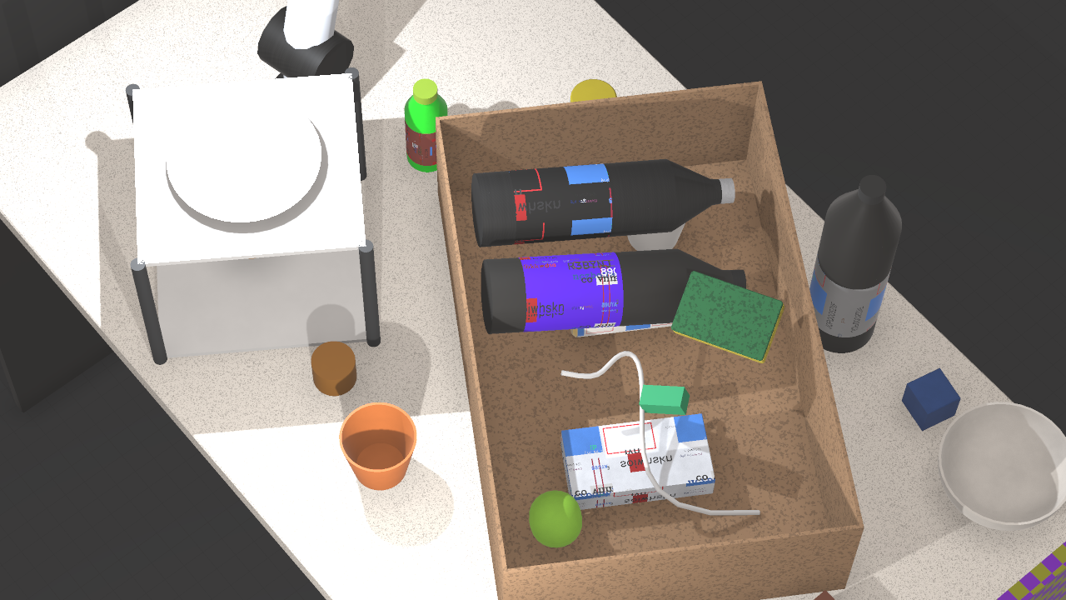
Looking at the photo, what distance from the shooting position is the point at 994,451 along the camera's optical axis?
296.3 cm

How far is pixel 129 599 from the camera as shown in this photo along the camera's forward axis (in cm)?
369.5

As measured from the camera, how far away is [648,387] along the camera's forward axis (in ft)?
9.516

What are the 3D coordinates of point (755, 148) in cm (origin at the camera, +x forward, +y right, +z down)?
(309.5, 27.7, -18.8)

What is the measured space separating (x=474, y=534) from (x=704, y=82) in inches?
57.56

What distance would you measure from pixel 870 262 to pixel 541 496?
463 mm

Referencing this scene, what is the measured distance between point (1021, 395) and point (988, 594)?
105.4cm

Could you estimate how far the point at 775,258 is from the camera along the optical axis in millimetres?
3047

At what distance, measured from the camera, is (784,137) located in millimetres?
4121

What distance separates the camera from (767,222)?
307.5 centimetres

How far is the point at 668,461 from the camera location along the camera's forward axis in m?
2.915

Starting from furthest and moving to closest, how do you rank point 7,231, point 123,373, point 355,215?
point 123,373
point 7,231
point 355,215

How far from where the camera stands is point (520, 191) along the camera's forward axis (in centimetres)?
291.9

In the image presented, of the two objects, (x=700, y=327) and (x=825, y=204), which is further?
(x=825, y=204)

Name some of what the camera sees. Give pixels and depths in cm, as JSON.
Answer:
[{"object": "bowl", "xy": [1003, 466], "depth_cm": 295.8}]

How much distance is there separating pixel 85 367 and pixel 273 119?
109.2 centimetres

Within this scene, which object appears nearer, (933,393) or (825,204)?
(933,393)

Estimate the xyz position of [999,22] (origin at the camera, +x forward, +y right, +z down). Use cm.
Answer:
(424.5, 79.7, -47.3)
